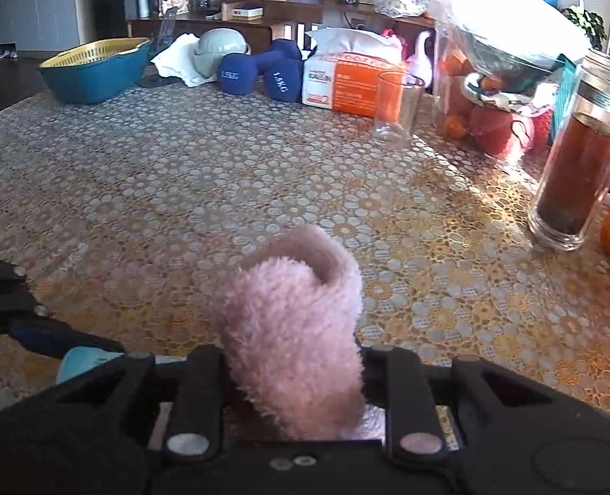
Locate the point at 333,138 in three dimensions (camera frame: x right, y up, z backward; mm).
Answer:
(32, 124, -439)

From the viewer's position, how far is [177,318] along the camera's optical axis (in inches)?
9.44

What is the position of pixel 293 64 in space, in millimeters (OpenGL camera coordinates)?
(-15, 243, -489)

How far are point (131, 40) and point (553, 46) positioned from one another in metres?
0.635

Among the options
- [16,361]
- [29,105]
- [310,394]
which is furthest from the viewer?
[29,105]

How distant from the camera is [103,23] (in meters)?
2.211

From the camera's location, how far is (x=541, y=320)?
9.68 inches

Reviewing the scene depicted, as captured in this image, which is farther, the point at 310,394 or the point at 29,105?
the point at 29,105

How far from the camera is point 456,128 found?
0.455m

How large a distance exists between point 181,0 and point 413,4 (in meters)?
1.480

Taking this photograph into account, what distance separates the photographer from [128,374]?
8.0 centimetres

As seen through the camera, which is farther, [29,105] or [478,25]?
[29,105]

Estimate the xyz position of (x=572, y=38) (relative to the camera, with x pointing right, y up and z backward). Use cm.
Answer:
(30.8, 23.9, -33.1)

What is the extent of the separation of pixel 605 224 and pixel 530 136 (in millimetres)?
147

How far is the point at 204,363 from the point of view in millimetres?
84

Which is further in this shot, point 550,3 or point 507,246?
point 550,3

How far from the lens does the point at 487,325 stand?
0.243m

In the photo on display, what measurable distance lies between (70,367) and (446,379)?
0.137 m

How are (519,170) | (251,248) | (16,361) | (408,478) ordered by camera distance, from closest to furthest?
(408,478) < (16,361) < (251,248) < (519,170)

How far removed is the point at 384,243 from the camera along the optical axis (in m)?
0.303

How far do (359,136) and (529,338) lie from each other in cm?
30.3

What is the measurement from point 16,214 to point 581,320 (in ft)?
1.663

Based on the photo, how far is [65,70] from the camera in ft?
1.516
